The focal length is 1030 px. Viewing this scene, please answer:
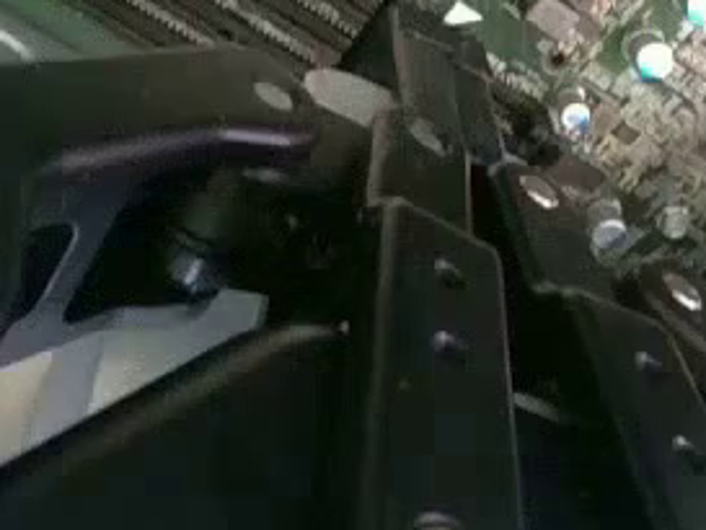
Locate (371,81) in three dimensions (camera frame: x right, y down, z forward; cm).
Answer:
(0.3, -2.7, 15.0)

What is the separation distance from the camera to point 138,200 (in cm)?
10.5

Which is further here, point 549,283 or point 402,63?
point 402,63

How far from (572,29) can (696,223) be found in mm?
64

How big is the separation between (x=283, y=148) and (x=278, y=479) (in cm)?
4.3

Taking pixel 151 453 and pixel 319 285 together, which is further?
pixel 319 285

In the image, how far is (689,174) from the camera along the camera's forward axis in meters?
0.236

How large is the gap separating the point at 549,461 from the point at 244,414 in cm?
2.8

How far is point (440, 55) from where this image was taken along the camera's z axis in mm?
151

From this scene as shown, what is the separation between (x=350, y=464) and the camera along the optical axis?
0.244ft

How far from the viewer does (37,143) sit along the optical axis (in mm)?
88

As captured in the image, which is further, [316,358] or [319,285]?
[319,285]

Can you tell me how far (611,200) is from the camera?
23.9 centimetres

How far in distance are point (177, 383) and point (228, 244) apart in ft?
0.112

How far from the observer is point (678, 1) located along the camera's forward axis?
0.206 meters

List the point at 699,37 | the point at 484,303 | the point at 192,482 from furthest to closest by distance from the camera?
the point at 699,37 → the point at 484,303 → the point at 192,482

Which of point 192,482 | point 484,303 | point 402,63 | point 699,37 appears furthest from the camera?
point 699,37

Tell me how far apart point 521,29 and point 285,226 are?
116 mm

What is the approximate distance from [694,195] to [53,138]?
0.184m

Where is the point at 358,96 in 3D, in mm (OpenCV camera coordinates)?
(1, -22, 134)

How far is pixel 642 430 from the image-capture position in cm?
9.0

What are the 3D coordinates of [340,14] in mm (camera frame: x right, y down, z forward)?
(-3, -52, 207)

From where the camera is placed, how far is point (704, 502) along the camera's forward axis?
0.085 metres
